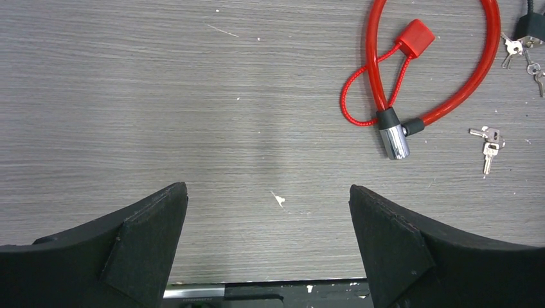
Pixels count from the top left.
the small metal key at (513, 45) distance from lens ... 35 cm
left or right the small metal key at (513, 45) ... Right
